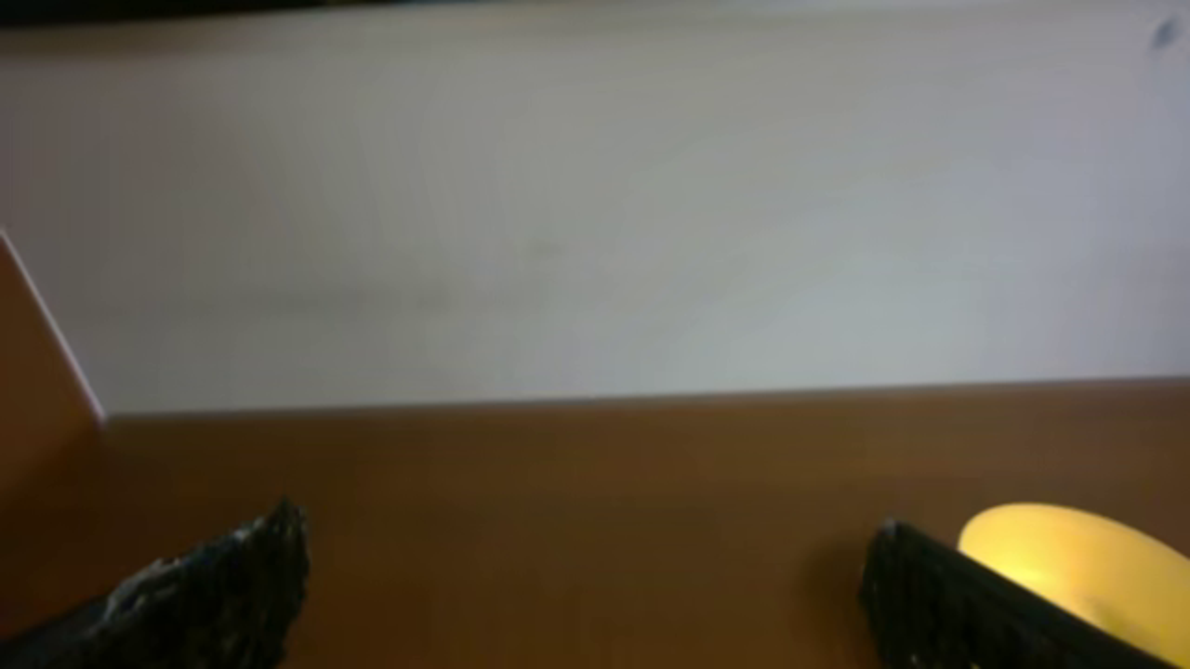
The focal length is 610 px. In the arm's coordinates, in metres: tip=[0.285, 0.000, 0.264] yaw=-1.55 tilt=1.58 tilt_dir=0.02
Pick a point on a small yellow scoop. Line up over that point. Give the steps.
Small yellow scoop: at (1075, 556)
Spot straight below the gripper: below the image
Offset right in the image ≈ 0.267 m
Offset up in the image ≈ 0.187 m
Image right, in the arm's axes = (cos(yaw), sin(yaw)) = (cos(-1.55), sin(-1.55)) = (0.021, -1.000)
Image up, in the arm's axes = (-sin(yaw), cos(yaw)) = (1.000, 0.021)
Move = offset right * image right + offset up * image up = 0.267 * (0.021, -1.000) + 0.187 * (1.000, 0.021) = (0.193, -0.263) m
Goal = tip + move = (0.285, 0.000) + (0.193, -0.263) = (0.478, -0.263) m
Distance to move = sqrt(0.193^2 + (-0.263)^2) = 0.326 m
Lined up already (within 0.02 m)? 0.326 >= 0.02, so no
